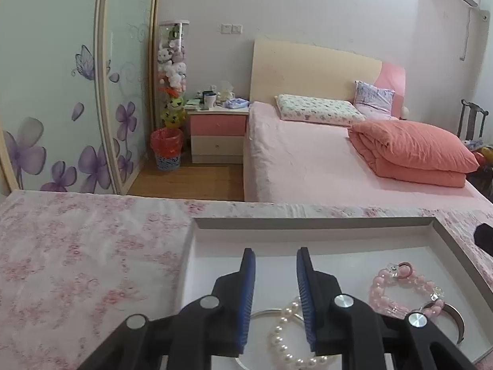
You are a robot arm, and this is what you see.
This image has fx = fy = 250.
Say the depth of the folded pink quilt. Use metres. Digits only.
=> 1.280
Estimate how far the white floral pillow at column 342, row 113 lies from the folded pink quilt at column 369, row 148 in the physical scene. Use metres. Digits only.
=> 0.582
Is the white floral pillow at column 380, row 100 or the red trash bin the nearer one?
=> red trash bin
